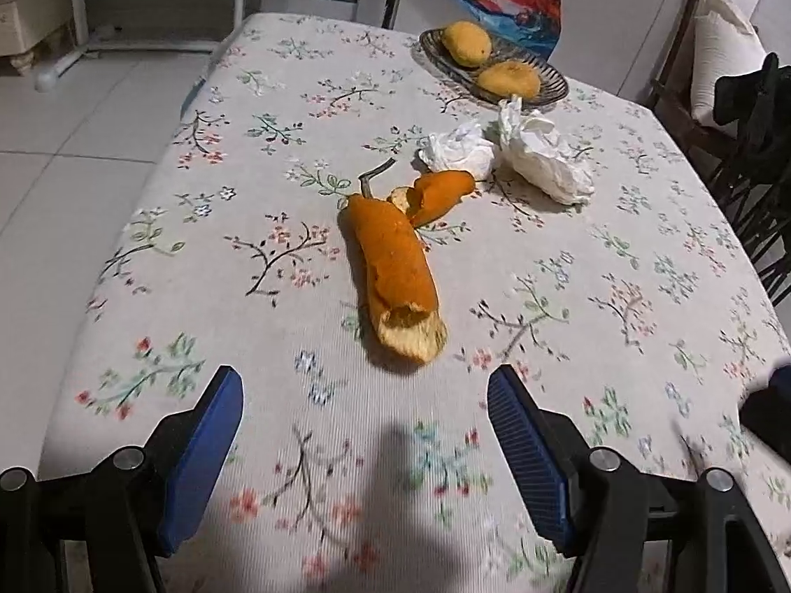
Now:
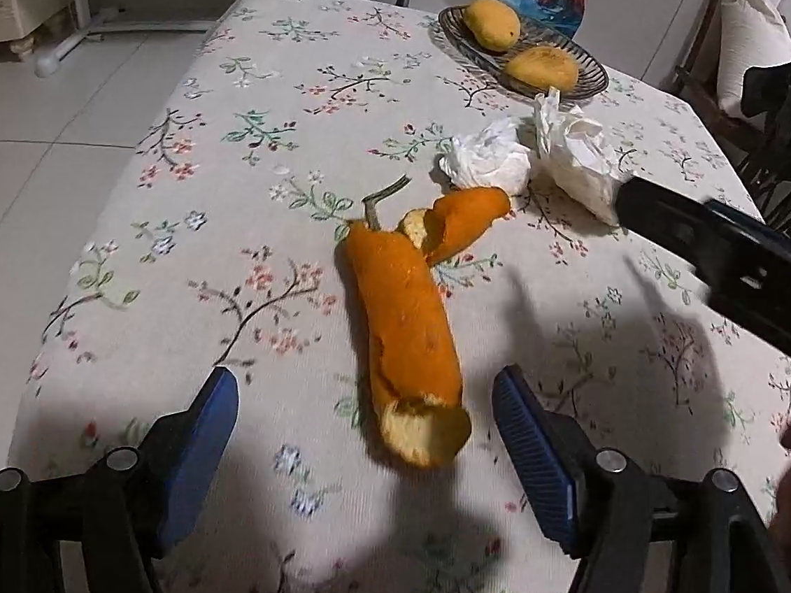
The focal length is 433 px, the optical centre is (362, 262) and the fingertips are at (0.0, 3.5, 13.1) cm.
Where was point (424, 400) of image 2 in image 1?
[410, 308]
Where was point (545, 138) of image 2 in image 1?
[506, 134]
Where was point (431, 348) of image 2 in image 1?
[414, 273]
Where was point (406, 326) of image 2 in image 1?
[394, 258]
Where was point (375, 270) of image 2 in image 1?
[370, 224]
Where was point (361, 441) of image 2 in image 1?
[362, 349]
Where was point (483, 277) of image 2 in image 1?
[455, 239]
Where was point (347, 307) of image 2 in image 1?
[349, 256]
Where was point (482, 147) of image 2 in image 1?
[453, 142]
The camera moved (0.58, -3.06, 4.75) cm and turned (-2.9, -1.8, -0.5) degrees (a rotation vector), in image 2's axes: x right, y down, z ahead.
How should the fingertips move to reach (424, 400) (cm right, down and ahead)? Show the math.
Match in image 1: (410, 308)
Lens distortion: small
With the camera's turn undone = (410, 308) rotated by (2.9, 1.8, 0.5) degrees = (423, 287)
Shift in y = 287 - 400 = -113 px
Pixels from centre = 287 - 262 = 25 px
Depth = (focal length · move down - pixels from centre · move ahead) / shift = (433 · (-3.06) - 25 · 4.75) / (-113) = (-1324.98 - 118.75) / (-113) = -1443.73 / (-113) = 12.8 cm
Right of the camera ≈ 1.9 cm
Down from the camera ≈ 4.2 cm
From the fingertips = (right, down, depth) - fingertips = (1.9, 4.2, 12.8) - (0.0, 3.5, 13.1) = (1.9, 0.7, -0.3) cm
Between the fingers? yes
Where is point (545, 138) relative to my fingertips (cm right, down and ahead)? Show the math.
Match in image 1: (506, 134)
Lens distortion: significant, but it mostly cancels in the depth
With the camera's turn undone = (506, 134) rotated by (2.9, 1.8, 0.5) degrees = (525, 110)
Shift in y = 110 - 138 = -28 px
Pixels from centre = 110 - 262 = -152 px
Depth = (focal length · move down - pixels from centre · move ahead) / shift = (433 · (-3.06) - (-152) · 4.75) / (-28) = (-1324.98 - (-722)) / (-28) = -602.98 / (-28) = 21.5 cm
Right of the camera ≈ 10.0 cm
Down from the camera ≈ -6.7 cm
From the fingertips = (right, down, depth) - fingertips = (10.0, -6.7, 21.5) - (0.0, 3.5, 13.1) = (10.0, -10.2, 8.4) cm
Between the fingers? no
